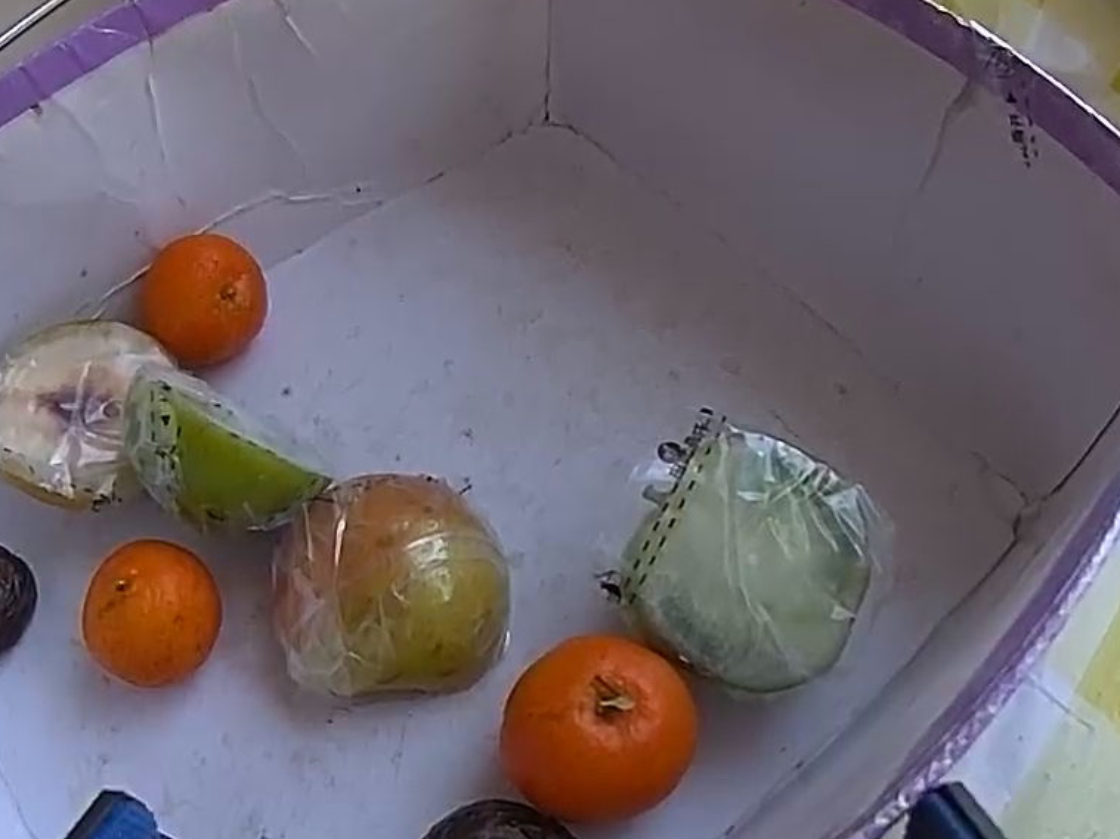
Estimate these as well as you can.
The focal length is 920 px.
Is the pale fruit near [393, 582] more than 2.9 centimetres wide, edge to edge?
Yes.

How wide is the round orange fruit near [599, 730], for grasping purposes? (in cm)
About 4.3 centimetres.

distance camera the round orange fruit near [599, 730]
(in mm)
About 195 millimetres.

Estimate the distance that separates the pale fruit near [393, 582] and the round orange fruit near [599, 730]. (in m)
About 0.061 metres.

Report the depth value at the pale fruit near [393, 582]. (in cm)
About 21.7 centimetres.

